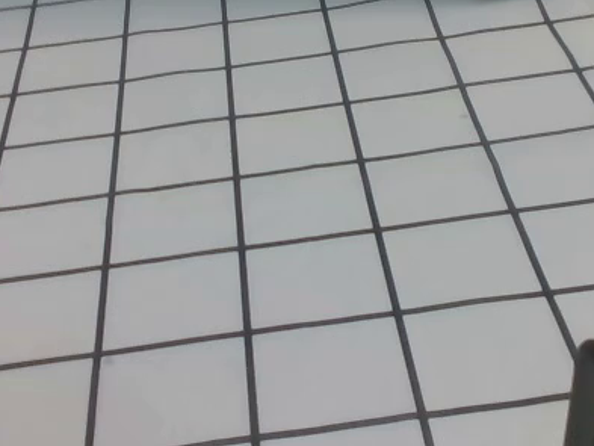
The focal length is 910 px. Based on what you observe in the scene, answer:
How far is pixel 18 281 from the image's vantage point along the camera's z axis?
31.3cm

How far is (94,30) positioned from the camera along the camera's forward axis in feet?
1.43

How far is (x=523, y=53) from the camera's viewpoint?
38.9 centimetres

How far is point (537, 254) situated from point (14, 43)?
0.27 meters

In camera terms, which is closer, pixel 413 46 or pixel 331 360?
pixel 331 360

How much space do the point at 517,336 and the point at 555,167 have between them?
83 millimetres

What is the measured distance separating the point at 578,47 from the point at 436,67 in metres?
0.06

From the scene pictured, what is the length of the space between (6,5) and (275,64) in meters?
0.15

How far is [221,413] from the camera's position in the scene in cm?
26.6

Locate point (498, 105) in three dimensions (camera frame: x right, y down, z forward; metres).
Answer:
(0.080, -0.047, 0.364)

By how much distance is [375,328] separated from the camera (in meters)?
0.28

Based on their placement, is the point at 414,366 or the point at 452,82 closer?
the point at 414,366

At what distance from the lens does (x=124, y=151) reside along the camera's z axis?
36.3 cm

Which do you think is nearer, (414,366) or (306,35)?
(414,366)

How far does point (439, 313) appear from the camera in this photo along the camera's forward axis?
287 mm

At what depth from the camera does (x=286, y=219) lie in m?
0.33

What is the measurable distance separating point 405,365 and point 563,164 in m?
0.11

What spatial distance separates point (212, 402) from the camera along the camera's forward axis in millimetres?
269

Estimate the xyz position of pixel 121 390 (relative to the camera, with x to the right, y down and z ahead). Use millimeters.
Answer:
(-53, 50, 275)

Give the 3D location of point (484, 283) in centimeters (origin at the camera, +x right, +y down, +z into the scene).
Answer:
(6.0, 1.9, 29.5)

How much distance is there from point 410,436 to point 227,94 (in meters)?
0.18
